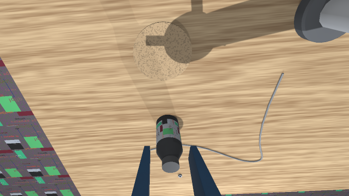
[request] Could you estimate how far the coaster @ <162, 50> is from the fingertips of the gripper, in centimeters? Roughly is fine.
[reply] 22 centimeters.
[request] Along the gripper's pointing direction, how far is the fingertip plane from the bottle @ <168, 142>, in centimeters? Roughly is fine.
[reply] 15 centimeters.
